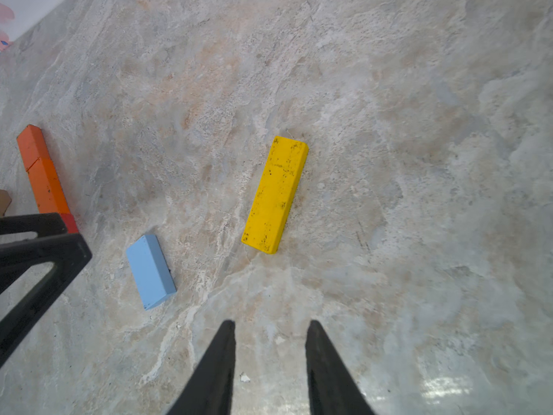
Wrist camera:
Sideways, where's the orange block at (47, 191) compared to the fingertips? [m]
Maybe 0.28 m left.
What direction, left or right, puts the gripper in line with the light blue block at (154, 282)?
The light blue block at (154, 282)? left.
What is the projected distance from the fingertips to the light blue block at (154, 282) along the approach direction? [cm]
It's 11 cm.
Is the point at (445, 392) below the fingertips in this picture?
Yes.
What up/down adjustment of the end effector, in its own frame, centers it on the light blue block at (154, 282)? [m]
Move 0.09 m down.
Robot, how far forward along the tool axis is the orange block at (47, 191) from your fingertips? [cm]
Looks like 21 cm.
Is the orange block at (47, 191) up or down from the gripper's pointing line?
Shift down.
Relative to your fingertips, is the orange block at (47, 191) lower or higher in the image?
In the image, the orange block at (47, 191) appears higher than the fingertips.
